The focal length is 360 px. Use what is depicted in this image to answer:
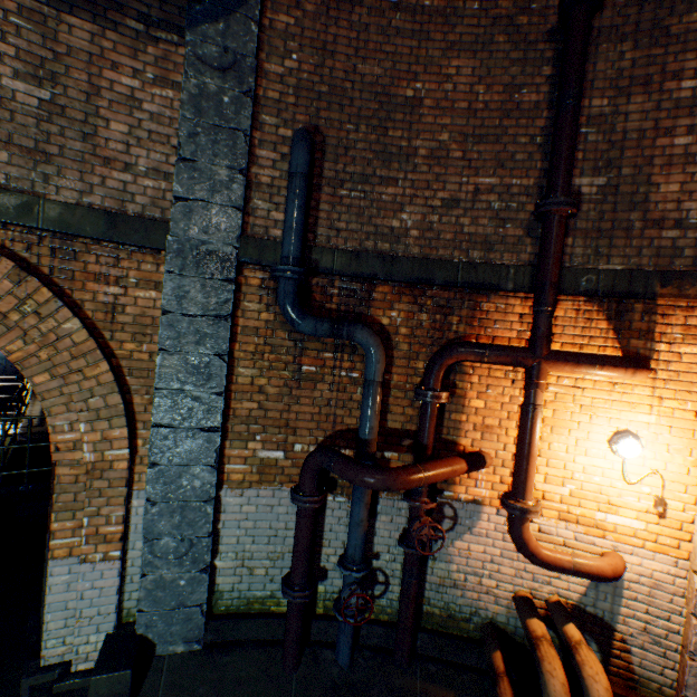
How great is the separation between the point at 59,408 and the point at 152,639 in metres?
2.57

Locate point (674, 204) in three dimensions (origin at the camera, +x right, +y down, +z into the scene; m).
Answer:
(3.24, -1.43, 3.56)

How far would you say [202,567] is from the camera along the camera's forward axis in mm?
3800

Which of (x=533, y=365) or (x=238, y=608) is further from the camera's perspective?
(x=238, y=608)

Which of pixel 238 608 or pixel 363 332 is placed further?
pixel 238 608

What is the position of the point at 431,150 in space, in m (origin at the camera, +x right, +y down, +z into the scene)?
(0.94, -2.25, 4.06)

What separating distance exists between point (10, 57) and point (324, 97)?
111 inches

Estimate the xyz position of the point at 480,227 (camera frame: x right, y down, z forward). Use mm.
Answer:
(1488, -1364, 4028)

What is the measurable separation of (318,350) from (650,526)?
12.6 ft

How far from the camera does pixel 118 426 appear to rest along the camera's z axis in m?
3.53

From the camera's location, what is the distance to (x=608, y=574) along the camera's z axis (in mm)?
3414

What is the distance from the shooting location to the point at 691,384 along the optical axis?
3.48 meters

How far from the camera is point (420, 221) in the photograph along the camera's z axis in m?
4.09

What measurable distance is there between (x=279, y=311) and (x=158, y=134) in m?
2.13

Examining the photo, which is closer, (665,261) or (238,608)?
(665,261)

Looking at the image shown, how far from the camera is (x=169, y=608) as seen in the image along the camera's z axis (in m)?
3.73

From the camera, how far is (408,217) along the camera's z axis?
13.4ft

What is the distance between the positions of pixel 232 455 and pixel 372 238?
2916 mm

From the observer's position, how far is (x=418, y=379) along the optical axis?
4123mm

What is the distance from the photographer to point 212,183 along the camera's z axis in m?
3.63

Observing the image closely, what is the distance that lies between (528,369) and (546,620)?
111 inches
